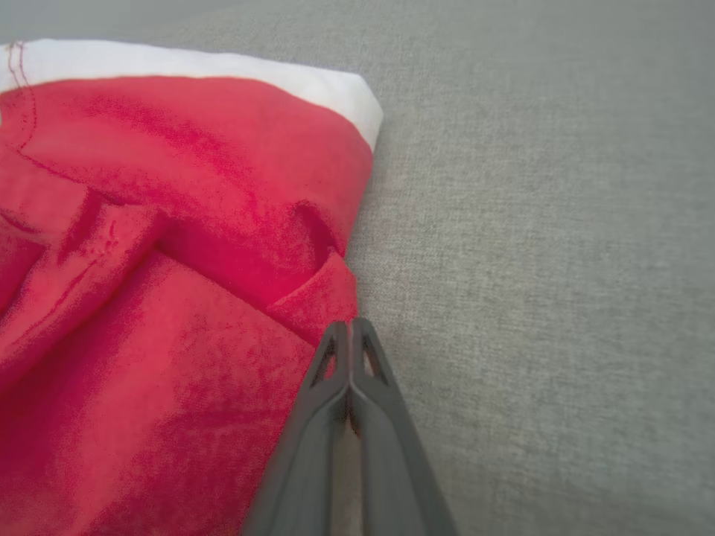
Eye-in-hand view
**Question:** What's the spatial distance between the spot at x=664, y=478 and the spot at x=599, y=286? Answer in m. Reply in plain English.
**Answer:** Estimated: 0.048 m.

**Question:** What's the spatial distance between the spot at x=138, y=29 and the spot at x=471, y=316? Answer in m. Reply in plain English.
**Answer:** Estimated: 0.334 m.

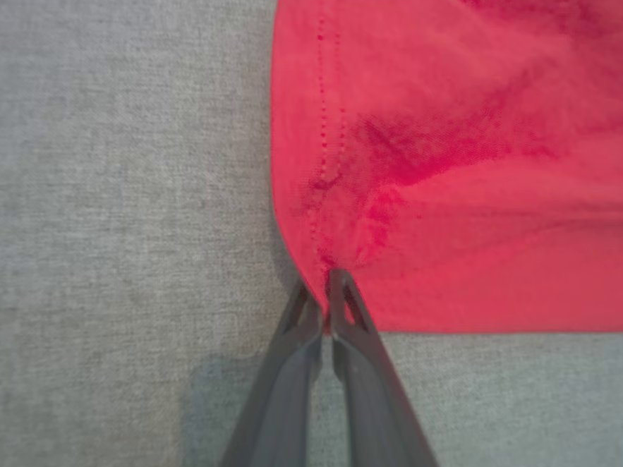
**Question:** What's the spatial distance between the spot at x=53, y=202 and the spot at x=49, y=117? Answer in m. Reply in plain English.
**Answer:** Estimated: 0.028 m.

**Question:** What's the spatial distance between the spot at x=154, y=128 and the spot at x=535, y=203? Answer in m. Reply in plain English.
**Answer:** Estimated: 0.131 m.

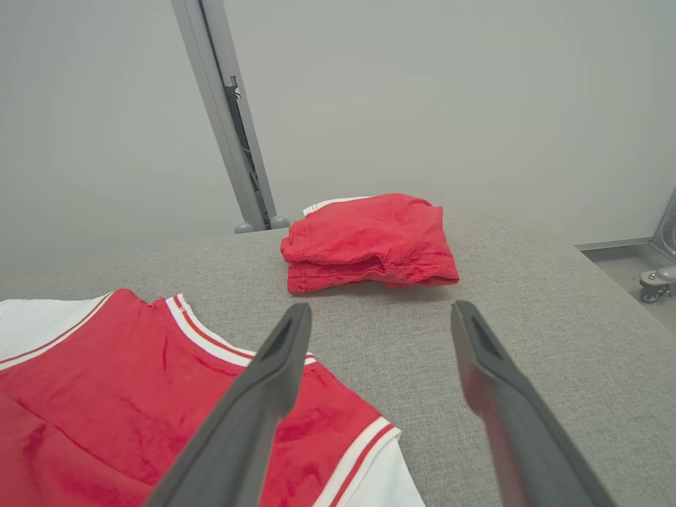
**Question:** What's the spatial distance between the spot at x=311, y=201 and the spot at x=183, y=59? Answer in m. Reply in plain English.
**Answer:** Estimated: 0.320 m.

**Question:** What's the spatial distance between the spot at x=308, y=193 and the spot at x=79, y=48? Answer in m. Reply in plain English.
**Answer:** Estimated: 0.426 m.

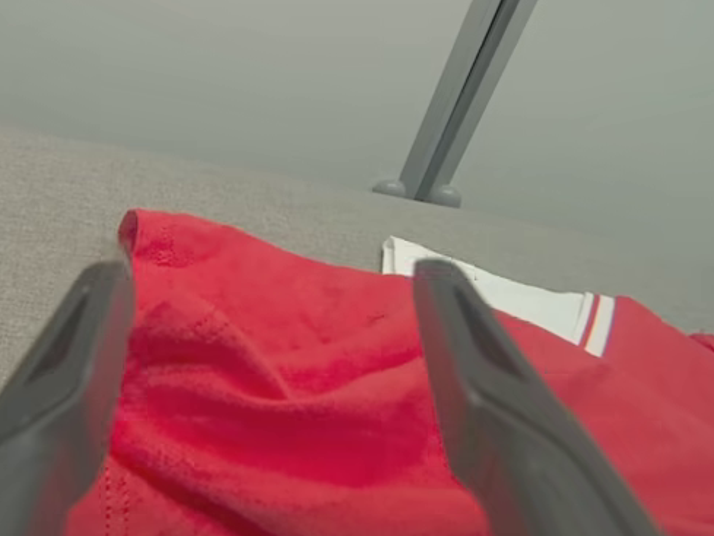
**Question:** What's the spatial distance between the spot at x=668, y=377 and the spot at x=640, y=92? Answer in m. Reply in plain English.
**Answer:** Estimated: 0.546 m.

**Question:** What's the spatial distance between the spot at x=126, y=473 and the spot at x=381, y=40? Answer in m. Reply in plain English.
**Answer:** Estimated: 0.622 m.

